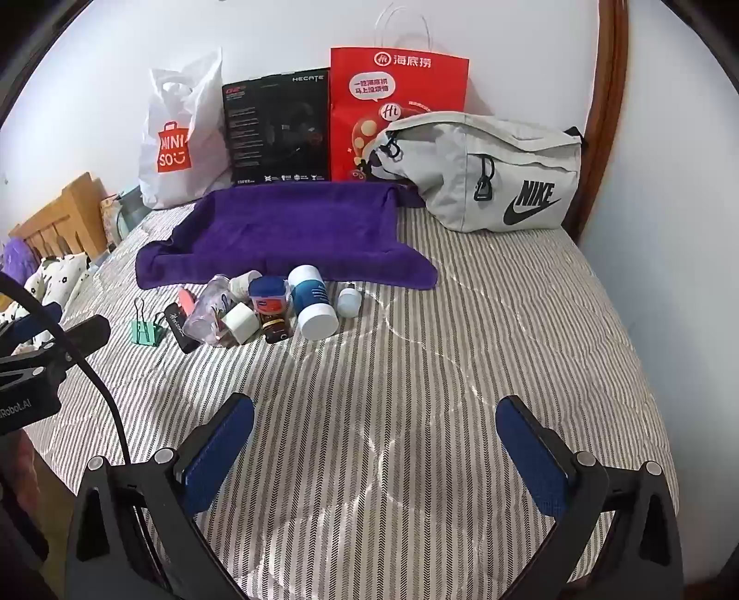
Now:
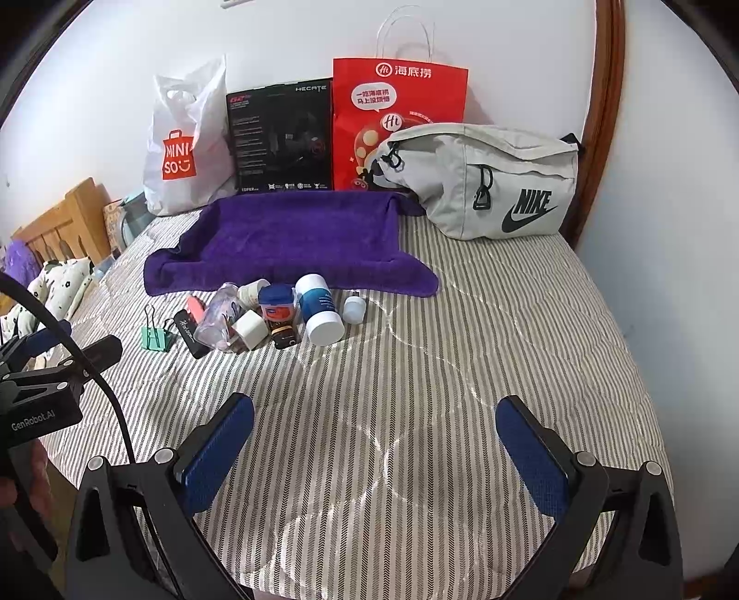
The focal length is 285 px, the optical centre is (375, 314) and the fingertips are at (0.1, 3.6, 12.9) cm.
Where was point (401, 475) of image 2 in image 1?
[396, 478]
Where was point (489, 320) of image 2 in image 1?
[491, 315]
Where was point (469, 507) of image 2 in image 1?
[468, 512]
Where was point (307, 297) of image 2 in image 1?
[299, 289]
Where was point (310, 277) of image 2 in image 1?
[303, 268]
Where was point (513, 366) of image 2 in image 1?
[516, 362]
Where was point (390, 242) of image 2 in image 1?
[387, 233]
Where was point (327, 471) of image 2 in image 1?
[318, 472]
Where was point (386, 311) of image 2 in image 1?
[383, 304]
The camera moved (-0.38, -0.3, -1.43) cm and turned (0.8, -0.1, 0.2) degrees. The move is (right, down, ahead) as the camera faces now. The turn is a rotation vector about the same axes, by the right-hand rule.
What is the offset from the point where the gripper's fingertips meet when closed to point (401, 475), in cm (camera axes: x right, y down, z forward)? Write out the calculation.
Same point in image 1: (396, 478)
Lens distortion: too large to triangulate
Depth ≈ 19.6 cm
Right of the camera ≈ 2.0 cm
Down from the camera ≈ 12.6 cm
Offset = (right, down, depth) − fingertips = (2.0, 12.6, 19.6) − (0.1, 3.6, 12.9) = (1.9, 9.0, 6.7) cm
Between the fingers? no
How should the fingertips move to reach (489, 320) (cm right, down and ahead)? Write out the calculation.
Same point in image 1: (491, 315)
Lens distortion: small
Corrected for the turn = (491, 315) rotated by (-0.8, 0.1, -0.2) degrees = (492, 319)
Shift in x = 492 − 489 = 3 px, too small to triangulate
Depth ≈ 31.2 cm
Right of the camera ≈ 13.3 cm
Down from the camera ≈ 0.8 cm
Offset = (right, down, depth) − fingertips = (13.3, 0.8, 31.2) − (0.1, 3.6, 12.9) = (13.2, -2.8, 18.3) cm
Between the fingers? no
